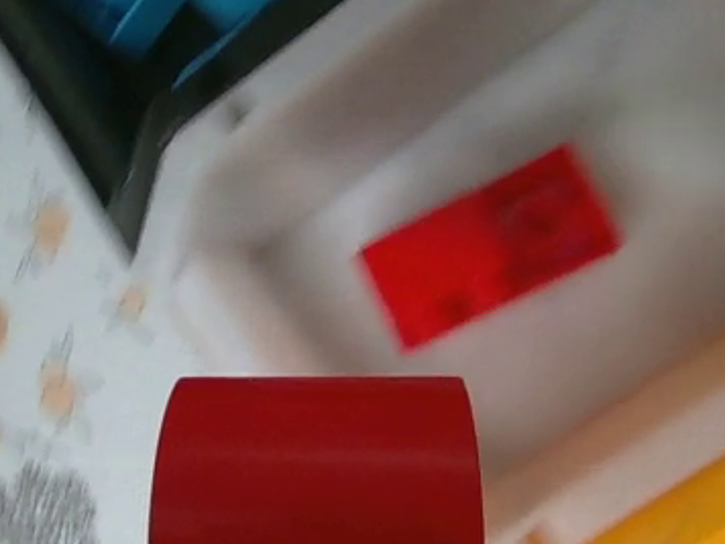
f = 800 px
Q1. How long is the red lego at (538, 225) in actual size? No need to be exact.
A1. 0.06 meters.

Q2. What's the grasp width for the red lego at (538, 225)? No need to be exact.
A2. 0.03 meters.

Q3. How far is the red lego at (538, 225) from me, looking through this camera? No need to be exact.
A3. 0.21 meters.

